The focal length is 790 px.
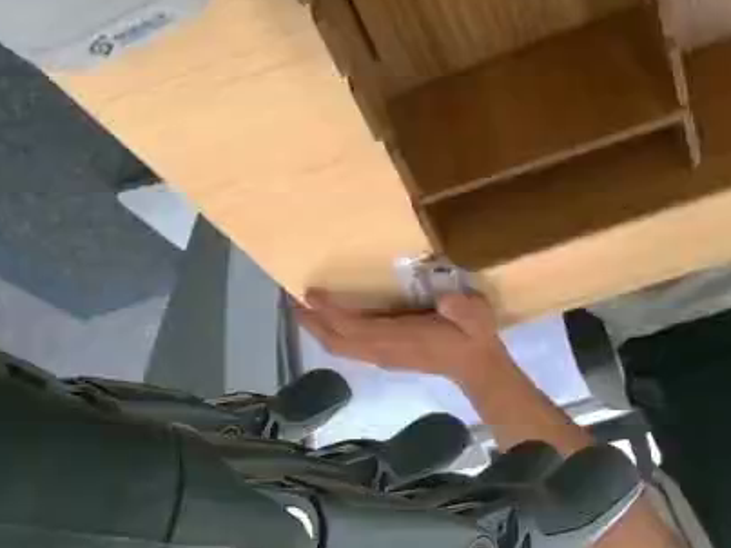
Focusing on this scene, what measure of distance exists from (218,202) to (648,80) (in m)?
0.271

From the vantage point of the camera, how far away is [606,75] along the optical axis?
261 mm

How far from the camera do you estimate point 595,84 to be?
261 mm

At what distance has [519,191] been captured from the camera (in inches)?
11.20

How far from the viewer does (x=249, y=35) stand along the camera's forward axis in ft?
1.167

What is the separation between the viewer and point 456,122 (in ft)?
0.915

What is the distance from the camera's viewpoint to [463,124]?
0.277 meters

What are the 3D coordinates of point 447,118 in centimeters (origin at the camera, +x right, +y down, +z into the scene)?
(3.0, -5.6, 28.1)

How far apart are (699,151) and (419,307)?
0.370 m

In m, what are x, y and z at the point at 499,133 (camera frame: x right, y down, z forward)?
(0.047, -0.049, 0.269)

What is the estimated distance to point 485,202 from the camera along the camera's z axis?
0.288m

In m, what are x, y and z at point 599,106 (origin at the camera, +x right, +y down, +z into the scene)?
(0.079, -0.057, 0.257)

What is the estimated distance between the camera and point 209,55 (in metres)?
0.362

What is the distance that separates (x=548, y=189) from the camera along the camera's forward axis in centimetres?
28.0
